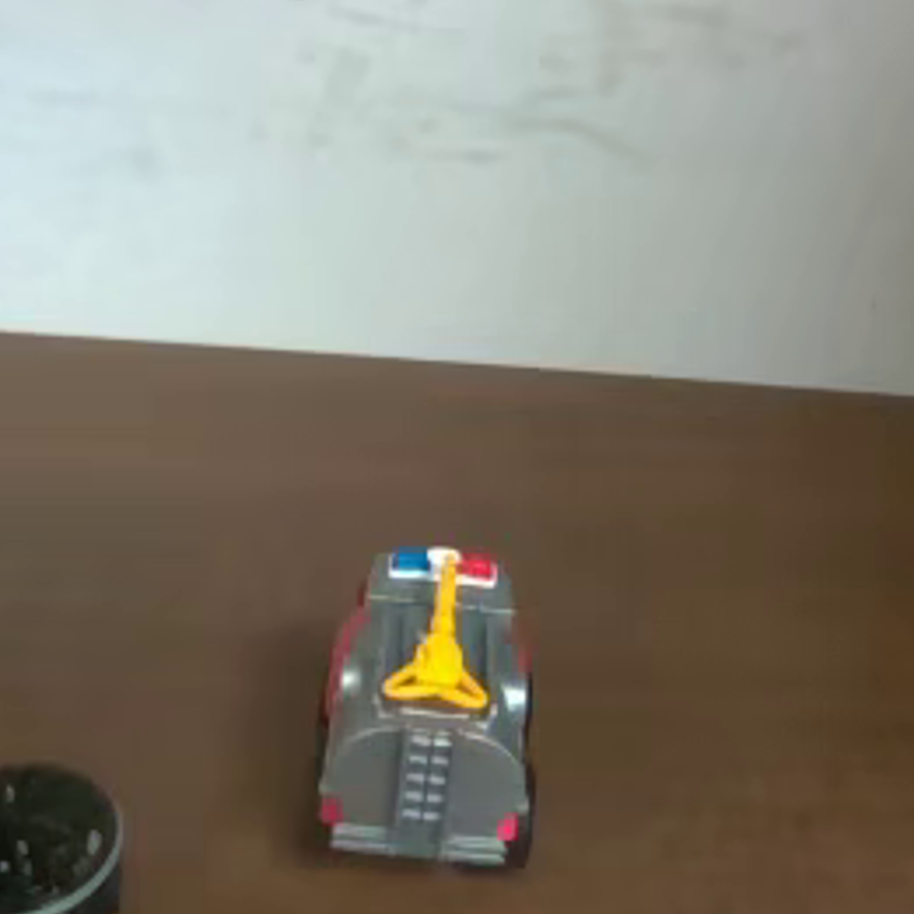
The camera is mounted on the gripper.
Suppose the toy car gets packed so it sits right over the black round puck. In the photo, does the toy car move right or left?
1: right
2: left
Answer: 2
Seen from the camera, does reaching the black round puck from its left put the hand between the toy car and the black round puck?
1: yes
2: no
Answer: 2
